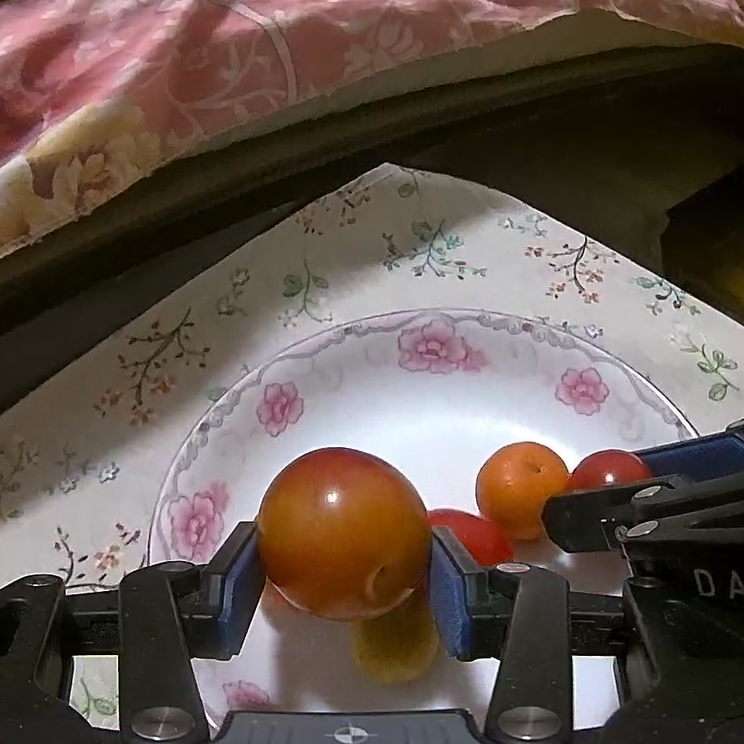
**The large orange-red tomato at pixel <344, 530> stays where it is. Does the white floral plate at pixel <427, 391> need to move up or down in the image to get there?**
down

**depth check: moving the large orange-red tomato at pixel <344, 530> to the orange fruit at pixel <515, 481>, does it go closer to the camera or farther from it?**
farther

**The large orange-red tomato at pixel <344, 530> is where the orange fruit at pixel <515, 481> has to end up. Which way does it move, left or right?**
left

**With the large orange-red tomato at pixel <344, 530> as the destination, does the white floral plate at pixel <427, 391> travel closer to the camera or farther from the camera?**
closer

